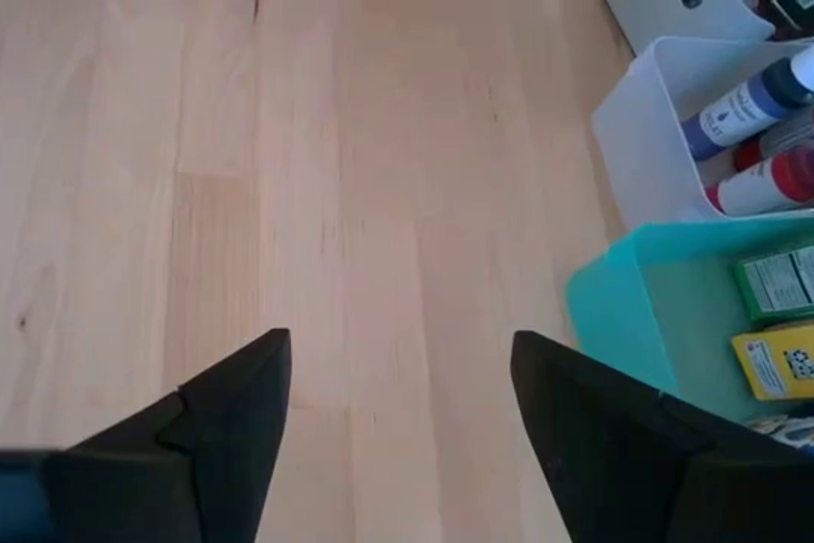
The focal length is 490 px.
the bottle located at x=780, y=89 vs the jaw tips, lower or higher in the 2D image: Higher.
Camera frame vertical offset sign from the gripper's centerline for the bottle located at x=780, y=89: Up.
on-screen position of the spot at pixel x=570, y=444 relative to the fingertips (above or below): Below.
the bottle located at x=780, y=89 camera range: 312 millimetres.
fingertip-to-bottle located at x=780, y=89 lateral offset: Right: 258 millimetres.
